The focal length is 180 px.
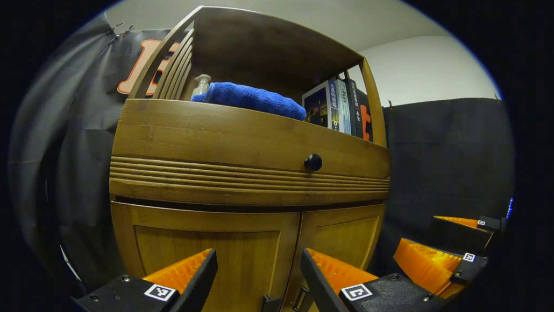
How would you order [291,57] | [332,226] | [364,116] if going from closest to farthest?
[332,226]
[291,57]
[364,116]

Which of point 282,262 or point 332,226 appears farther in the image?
point 332,226

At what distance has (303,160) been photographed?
254 mm

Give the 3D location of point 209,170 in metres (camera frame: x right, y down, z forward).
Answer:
(-0.081, 0.018, 0.195)

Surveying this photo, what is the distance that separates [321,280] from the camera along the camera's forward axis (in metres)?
0.083

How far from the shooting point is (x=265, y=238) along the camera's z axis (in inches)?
8.98

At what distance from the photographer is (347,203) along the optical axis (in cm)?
29.7

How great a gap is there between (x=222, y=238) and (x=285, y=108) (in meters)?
0.248

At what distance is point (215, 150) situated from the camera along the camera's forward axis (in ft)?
0.660

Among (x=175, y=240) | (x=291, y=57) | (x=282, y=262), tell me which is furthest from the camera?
(x=291, y=57)

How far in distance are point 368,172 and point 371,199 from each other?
68 millimetres

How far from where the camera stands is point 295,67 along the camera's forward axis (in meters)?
0.588

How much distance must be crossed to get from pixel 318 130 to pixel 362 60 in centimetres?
45.9

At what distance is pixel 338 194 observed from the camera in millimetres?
275

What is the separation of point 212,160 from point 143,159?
0.290ft

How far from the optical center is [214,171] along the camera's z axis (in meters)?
0.197

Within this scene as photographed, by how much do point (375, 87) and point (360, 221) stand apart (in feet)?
1.432

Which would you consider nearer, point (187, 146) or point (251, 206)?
point (187, 146)

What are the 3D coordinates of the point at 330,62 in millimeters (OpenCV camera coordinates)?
(204, -392, 528)

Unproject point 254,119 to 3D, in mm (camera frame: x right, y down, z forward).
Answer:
(-30, -56, 228)

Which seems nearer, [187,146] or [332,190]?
[187,146]

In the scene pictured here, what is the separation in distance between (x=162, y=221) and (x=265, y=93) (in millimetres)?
266

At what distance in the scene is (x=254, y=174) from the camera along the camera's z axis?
8.60 inches
